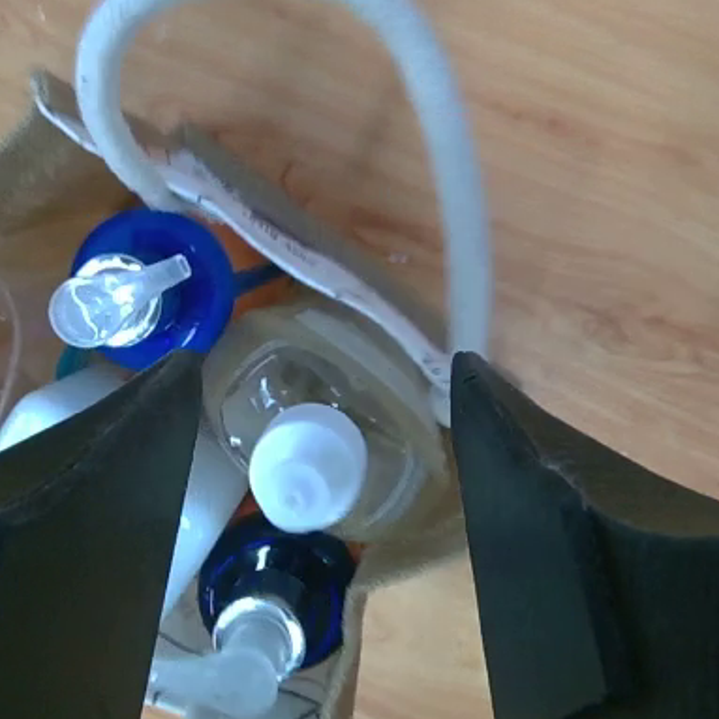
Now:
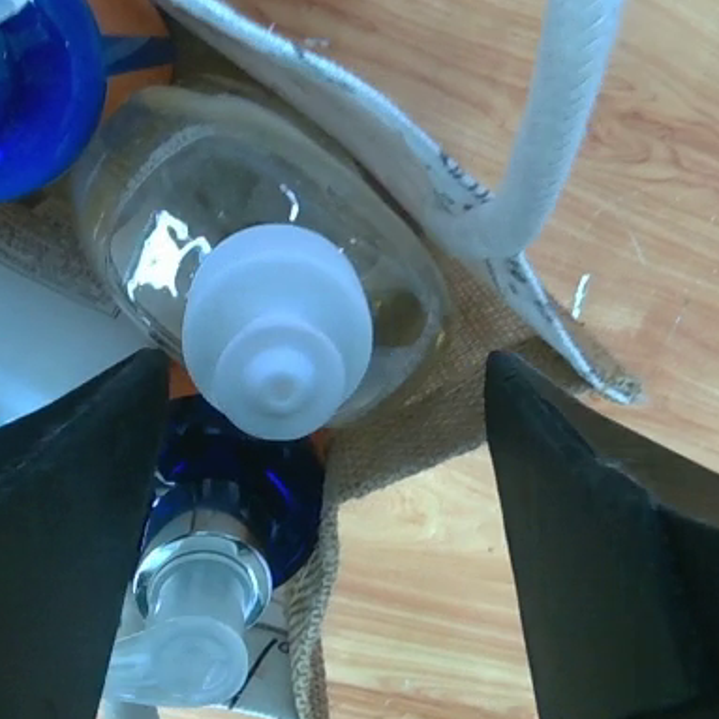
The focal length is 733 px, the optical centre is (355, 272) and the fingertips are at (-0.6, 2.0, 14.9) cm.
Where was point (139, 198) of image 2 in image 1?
[240, 380]
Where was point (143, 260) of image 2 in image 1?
[241, 419]
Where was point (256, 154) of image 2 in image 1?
[311, 359]
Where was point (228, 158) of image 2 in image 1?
[294, 360]
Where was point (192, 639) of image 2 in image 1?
[244, 664]
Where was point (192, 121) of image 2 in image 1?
[274, 336]
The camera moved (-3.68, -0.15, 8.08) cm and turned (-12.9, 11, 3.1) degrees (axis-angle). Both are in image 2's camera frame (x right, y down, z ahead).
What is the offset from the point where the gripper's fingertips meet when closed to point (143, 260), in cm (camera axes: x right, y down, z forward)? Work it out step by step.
Match in image 1: (241, 419)
Lens distortion: small
Corrected for the turn = (241, 419) rotated by (12.9, -11, -3.1) degrees = (98, 265)
Parallax in x = 98 - 143 = -45 px
Pixels from centre = 98 - 355 = -257 px
Depth = (focal length * move right - pixels from centre * move ahead) / parallax = (733 * (-3.68) - (-257) * 8.08) / (-45) = (-2697.44 - (-2076.56)) / (-45) = -620.88 / (-45) = 13.8 cm
Right of the camera = (x - centre x) * depth / focal length = (143 - 355) * 13.8 / 733 = -4.0 cm
Down from the camera = (y - centre y) * depth / focal length = (260 - 272) * 13.8 / 733 = -0.2 cm
Offset = (right, down, depth) - fingertips = (-4.0, -0.2, 13.8) - (-0.6, 2.0, 14.9) = (-3.4, -2.2, -1.1) cm
Is that point where the fingertips would close? no
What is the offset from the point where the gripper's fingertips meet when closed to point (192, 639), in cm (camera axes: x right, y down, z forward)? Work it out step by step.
Match in image 1: (244, 664)
Lens distortion: small
Corrected for the turn = (244, 664) rotated by (12.9, -11, -3.1) degrees = (127, 492)
Parallax in y = 492 - 639 = -147 px
Pixels from centre = 492 - 272 = 220 px
Depth = (focal length * move down - pixels from centre * move ahead) / parallax = (733 * (-0.15) - 220 * 8.08) / (-147) = (-109.95 - 1777.6) / (-147) = -1887.55 / (-147) = 12.8 cm
Right of the camera = (x - centre x) * depth / focal length = (192 - 355) * 12.8 / 733 = -2.8 cm
Down from the camera = (y - centre y) * depth / focal length = (639 - 272) * 12.8 / 733 = 6.4 cm
Offset = (right, down, depth) - fingertips = (-2.8, 6.4, 12.8) - (-0.6, 2.0, 14.9) = (-2.2, 4.4, -2.1) cm
Is that point where the fingertips would close? maybe
